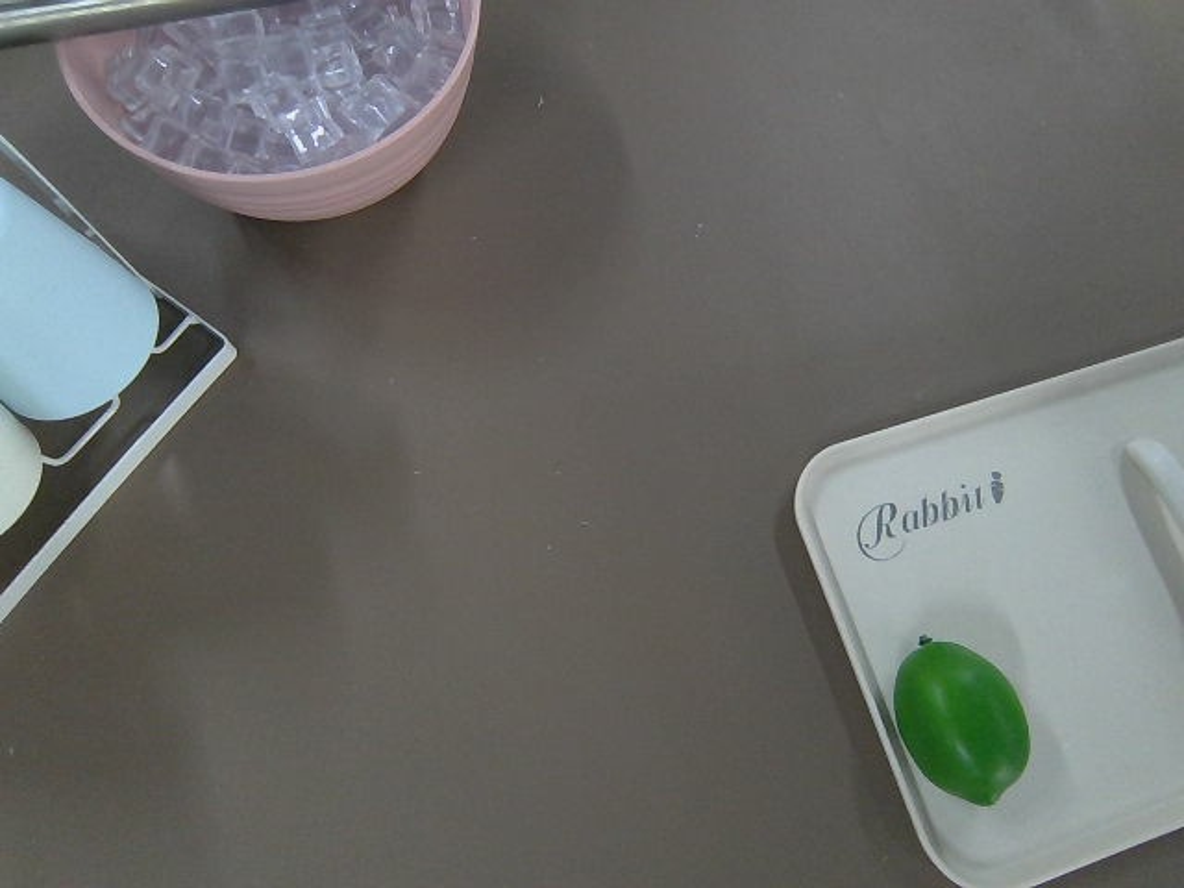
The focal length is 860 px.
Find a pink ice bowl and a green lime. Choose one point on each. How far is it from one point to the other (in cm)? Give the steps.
Pink ice bowl: pixel (280, 95), depth ≈ 43.6 cm
Green lime: pixel (962, 718), depth ≈ 37.8 cm
Gap in the image plane ≈ 43.8 cm
Depth gap = 43.6 − 37.8 = 5.8 cm
Distance = √(gap in the image plane² + depth gap²) = √(43.8² + 5.8²) = 44.2 cm
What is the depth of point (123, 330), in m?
0.35
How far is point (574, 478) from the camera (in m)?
0.45
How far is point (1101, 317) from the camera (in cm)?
48.4
